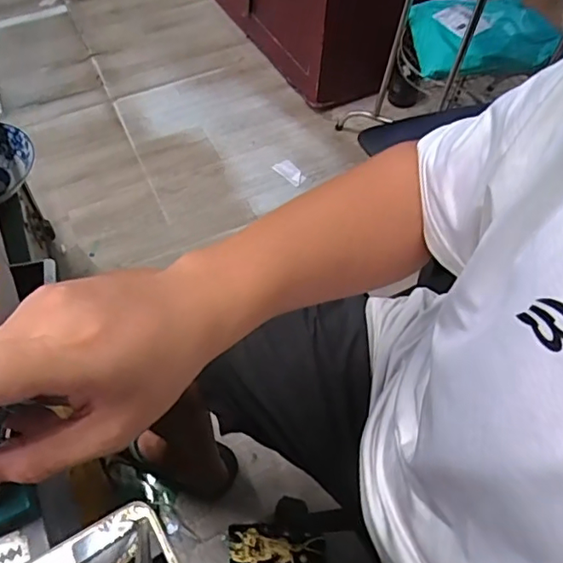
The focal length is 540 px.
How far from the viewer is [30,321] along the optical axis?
0.231m

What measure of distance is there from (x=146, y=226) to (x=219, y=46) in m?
0.806

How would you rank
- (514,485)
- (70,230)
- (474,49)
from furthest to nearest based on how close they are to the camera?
(70,230), (474,49), (514,485)

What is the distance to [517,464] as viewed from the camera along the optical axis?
0.268 m

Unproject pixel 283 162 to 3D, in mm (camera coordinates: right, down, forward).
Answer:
(0, -317, 1429)

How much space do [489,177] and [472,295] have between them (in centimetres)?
6.6

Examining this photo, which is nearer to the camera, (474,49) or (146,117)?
(474,49)

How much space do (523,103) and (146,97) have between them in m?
1.412

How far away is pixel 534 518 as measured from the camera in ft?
0.873

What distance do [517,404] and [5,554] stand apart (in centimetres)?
26.0

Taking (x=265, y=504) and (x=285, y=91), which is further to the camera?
(x=285, y=91)

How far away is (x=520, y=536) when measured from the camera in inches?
11.00

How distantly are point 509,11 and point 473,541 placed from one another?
1.180 meters

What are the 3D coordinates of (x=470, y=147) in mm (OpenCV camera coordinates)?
(114, -83, 343)

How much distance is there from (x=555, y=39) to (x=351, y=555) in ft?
3.416

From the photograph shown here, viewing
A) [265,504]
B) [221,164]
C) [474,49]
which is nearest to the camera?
[265,504]

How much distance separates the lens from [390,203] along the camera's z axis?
37.7 centimetres

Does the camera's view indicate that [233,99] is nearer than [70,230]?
No

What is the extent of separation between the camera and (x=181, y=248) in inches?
46.59

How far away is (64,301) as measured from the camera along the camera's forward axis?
23.6 cm

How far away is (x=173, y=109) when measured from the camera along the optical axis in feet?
4.932

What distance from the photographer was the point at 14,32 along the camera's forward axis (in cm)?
170.1

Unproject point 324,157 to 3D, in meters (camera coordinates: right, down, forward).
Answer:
(0.110, -0.328, 1.440)
